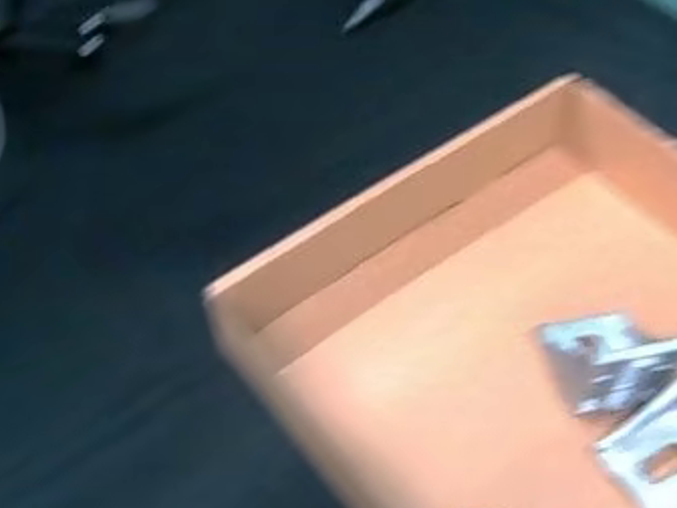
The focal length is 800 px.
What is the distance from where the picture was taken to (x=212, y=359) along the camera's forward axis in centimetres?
32.8

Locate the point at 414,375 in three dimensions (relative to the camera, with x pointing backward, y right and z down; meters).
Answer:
(-0.326, 0.030, 0.049)

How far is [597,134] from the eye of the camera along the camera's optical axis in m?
0.38

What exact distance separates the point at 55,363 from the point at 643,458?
23.3 cm

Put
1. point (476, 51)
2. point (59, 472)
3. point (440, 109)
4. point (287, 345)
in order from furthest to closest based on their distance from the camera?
point (476, 51)
point (440, 109)
point (287, 345)
point (59, 472)

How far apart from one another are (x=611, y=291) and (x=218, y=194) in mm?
182

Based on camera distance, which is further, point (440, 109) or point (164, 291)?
point (440, 109)

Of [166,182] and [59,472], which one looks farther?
[166,182]

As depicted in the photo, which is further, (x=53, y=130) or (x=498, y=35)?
(x=498, y=35)

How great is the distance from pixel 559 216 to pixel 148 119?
0.21 meters

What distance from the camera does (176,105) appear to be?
422 mm

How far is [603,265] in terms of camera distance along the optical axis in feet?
1.19

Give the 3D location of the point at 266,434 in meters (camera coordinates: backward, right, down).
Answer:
(-0.309, -0.028, 0.071)

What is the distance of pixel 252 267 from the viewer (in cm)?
30.9

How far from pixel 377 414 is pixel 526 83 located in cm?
21.3

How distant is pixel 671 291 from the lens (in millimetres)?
355

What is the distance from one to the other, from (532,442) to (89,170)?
0.24 m

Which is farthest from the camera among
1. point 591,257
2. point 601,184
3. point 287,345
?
point 601,184

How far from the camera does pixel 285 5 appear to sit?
477 millimetres

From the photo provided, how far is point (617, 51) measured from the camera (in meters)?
0.45

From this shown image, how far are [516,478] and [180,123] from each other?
0.24 m

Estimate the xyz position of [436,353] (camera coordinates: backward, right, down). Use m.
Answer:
(-0.332, 0.039, 0.041)

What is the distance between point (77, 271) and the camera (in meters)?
0.35
